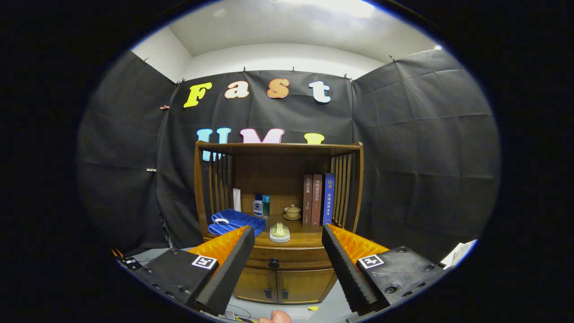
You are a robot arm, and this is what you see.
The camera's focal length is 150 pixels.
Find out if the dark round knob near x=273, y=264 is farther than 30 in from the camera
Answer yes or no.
no
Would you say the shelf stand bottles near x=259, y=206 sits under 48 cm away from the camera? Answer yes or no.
no
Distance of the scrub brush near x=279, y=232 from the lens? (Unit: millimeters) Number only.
467
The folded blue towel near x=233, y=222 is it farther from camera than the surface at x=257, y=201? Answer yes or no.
no
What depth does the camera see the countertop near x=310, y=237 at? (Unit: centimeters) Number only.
49.3
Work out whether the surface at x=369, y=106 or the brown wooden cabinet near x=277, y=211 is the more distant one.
surface at x=369, y=106
